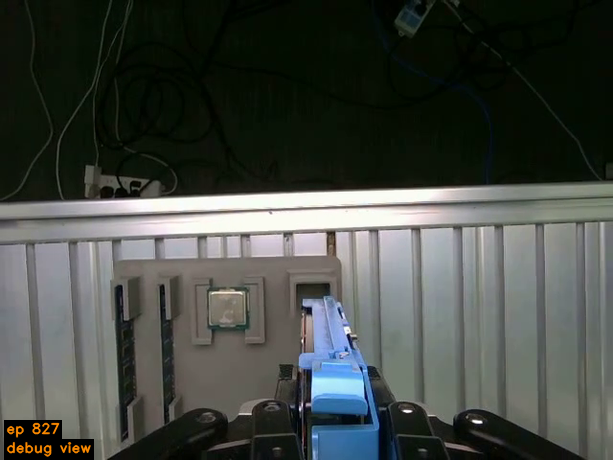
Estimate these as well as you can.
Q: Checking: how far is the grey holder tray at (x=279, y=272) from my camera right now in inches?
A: 13.7 inches.
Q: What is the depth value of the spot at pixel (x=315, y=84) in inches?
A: Estimated at 45.9 inches.
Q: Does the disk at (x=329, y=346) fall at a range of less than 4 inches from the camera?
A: No.
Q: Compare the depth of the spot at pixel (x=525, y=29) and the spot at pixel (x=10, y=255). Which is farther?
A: My answer is the spot at pixel (x=525, y=29).
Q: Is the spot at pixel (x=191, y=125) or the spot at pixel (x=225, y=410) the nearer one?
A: That's the spot at pixel (x=225, y=410).
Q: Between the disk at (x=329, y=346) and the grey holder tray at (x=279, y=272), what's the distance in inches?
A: It comes to 7.3 inches.
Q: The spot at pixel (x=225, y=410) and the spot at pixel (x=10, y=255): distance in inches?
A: 9.7 inches
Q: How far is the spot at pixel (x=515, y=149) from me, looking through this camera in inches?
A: Depth: 47.0 inches.
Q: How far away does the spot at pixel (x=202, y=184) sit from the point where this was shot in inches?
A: Somewhere near 46.2 inches.
